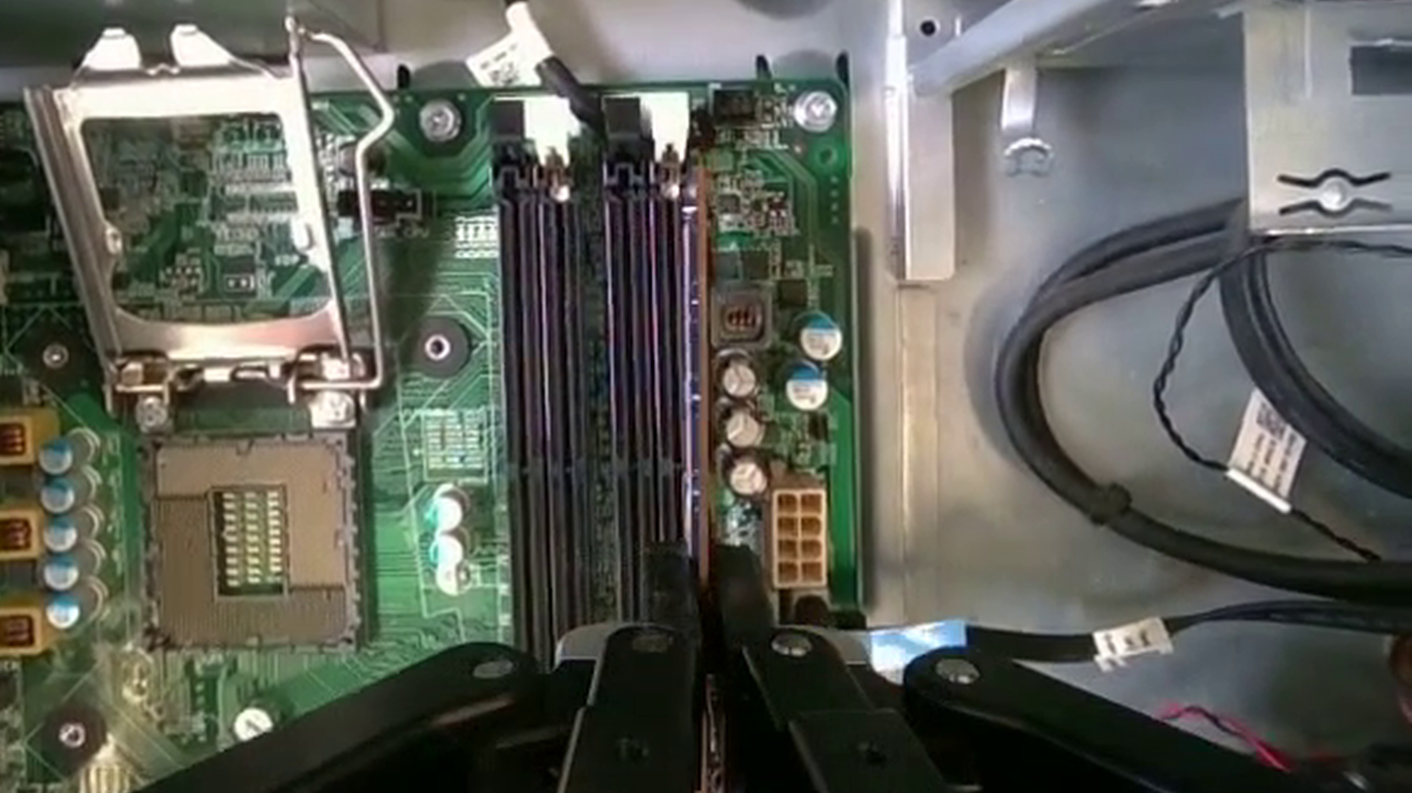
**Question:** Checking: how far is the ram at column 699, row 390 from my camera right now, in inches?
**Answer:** Estimated at 7.0 inches.

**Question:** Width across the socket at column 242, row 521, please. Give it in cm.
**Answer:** That'd be about 3.9 centimeters.

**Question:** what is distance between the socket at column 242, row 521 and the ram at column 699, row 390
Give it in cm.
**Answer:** About 9.3 centimeters, straight-line.

